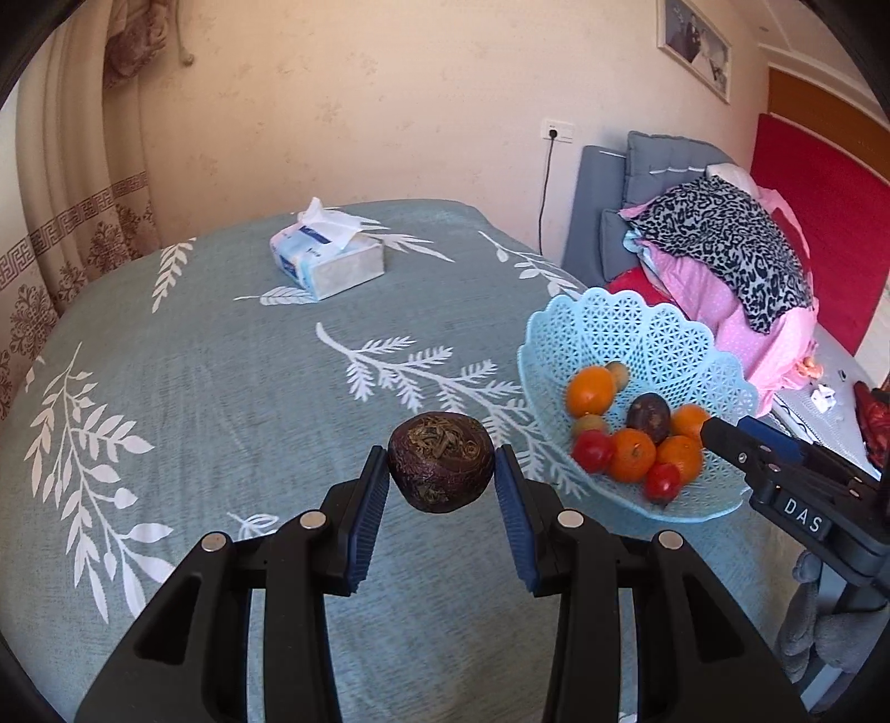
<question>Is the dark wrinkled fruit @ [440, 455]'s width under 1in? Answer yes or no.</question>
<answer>No.</answer>
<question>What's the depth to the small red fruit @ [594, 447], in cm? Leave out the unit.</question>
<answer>19.0</answer>
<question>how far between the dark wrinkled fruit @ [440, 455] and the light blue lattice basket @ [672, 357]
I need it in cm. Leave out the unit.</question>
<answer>26.9</answer>
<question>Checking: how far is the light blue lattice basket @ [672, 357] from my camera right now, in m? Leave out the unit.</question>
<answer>0.267</answer>
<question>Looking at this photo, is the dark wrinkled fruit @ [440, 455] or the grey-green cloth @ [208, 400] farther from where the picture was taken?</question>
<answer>grey-green cloth</answer>
